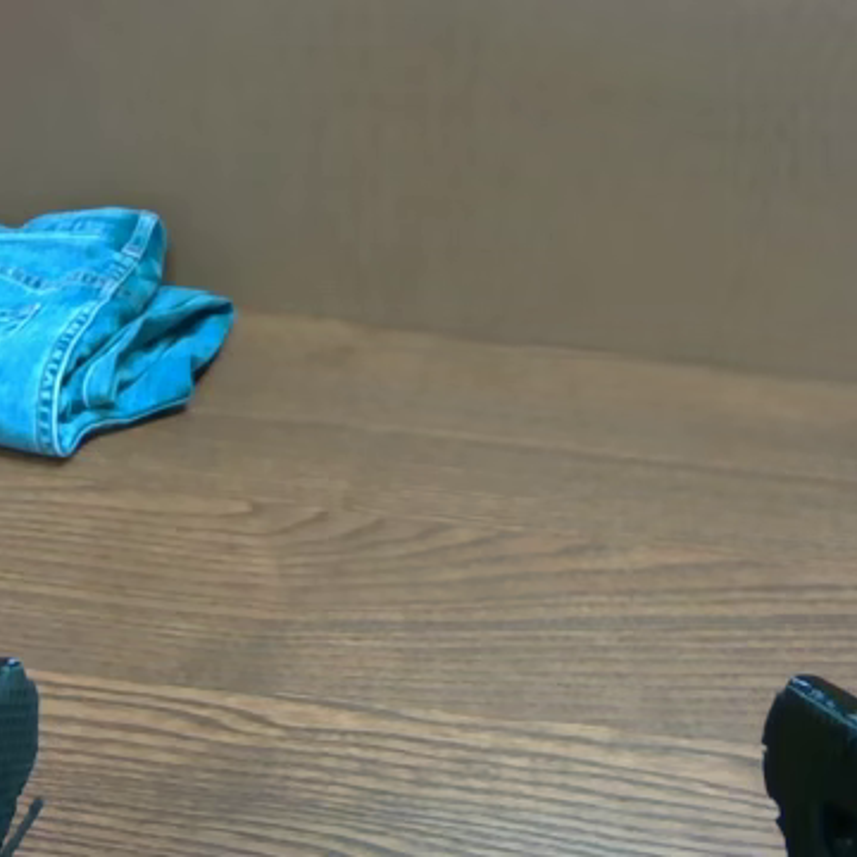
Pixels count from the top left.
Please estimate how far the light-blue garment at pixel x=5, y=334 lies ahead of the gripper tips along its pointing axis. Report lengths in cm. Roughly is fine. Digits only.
35
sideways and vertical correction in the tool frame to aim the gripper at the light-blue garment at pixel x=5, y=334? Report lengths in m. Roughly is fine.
left by 0.23 / down by 0.07
